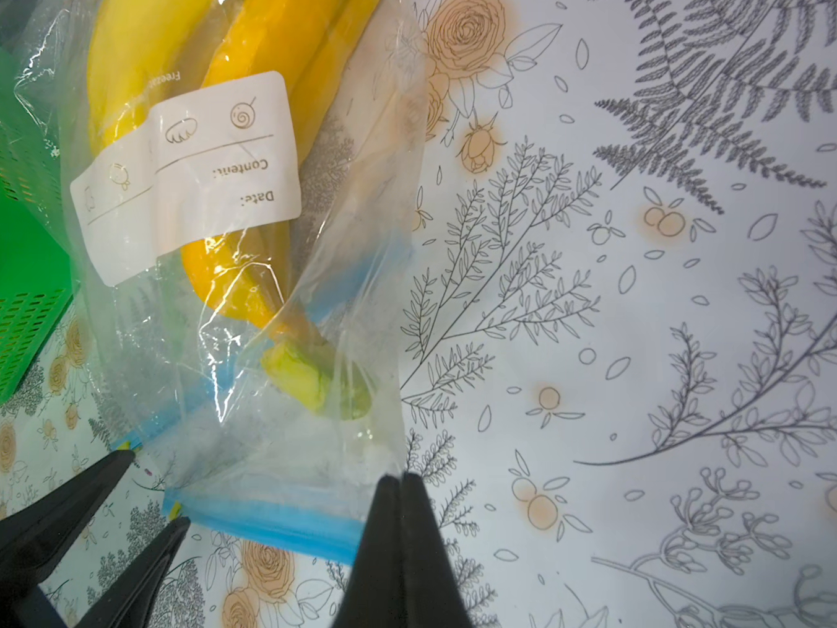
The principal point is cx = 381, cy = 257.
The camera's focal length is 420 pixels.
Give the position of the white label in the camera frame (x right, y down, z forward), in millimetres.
(-75, -31, 162)
